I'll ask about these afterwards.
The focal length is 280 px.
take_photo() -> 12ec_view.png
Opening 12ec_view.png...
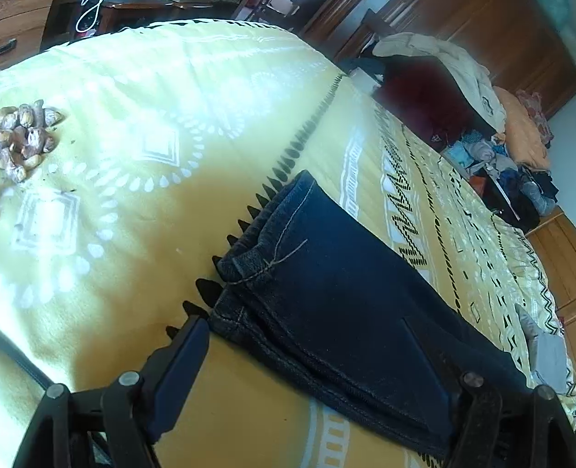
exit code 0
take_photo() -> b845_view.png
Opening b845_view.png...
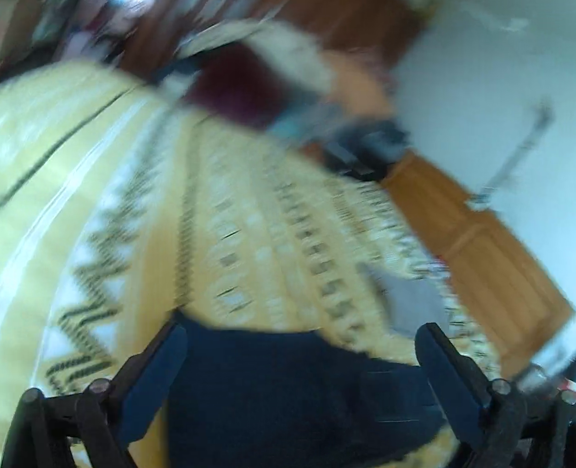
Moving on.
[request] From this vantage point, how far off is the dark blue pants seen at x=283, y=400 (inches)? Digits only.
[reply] 12.6
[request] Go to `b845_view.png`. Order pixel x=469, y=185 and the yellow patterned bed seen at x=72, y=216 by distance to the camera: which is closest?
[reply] yellow patterned bed seen at x=72, y=216
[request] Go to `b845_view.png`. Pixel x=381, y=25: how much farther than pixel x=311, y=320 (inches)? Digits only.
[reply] 48.6
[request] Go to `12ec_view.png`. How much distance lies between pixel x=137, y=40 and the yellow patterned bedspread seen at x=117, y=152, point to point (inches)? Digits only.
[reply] 9.1
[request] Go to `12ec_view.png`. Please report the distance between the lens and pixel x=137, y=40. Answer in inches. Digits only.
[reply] 10.0
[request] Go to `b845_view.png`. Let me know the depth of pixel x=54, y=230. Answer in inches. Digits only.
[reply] 12.0
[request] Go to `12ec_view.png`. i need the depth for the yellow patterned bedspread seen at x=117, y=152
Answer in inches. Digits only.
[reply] 6.0
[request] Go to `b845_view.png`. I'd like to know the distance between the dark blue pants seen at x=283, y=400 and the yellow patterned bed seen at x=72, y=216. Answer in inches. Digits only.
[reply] 16.3
